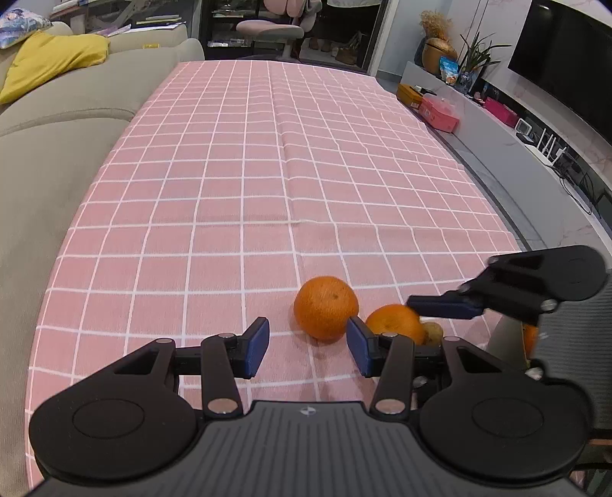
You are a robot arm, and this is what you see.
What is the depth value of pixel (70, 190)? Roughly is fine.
28 centimeters

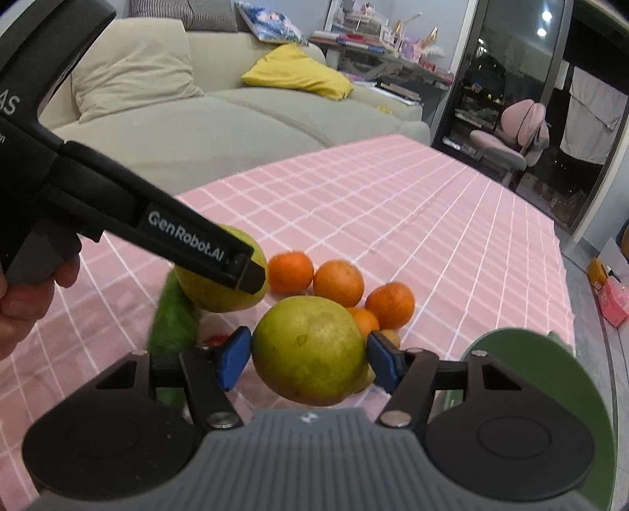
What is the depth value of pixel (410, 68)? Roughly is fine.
138 centimeters

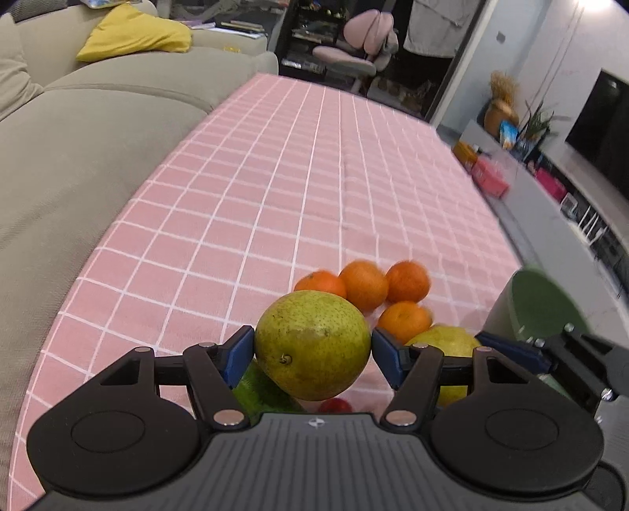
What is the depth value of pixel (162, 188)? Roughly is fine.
31 centimeters

